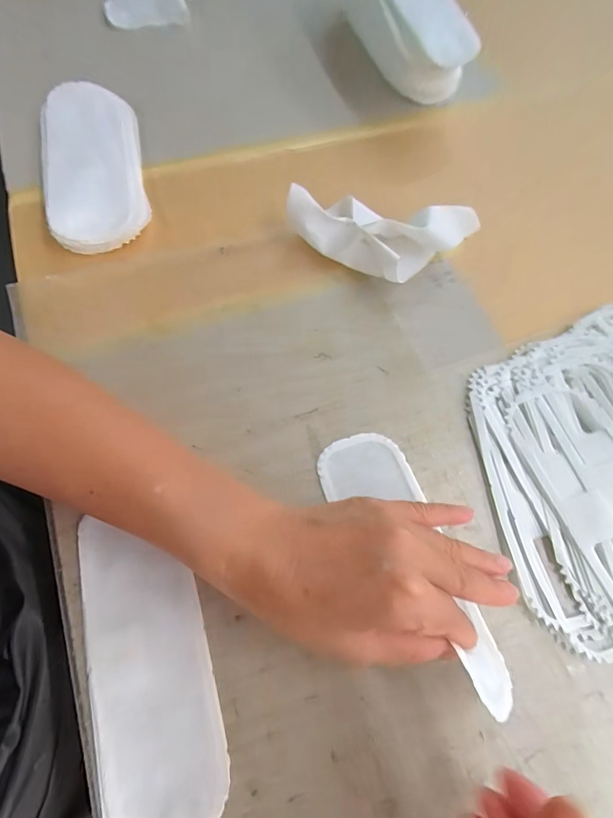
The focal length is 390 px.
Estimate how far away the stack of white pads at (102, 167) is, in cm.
36.2
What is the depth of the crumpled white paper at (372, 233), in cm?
33.9
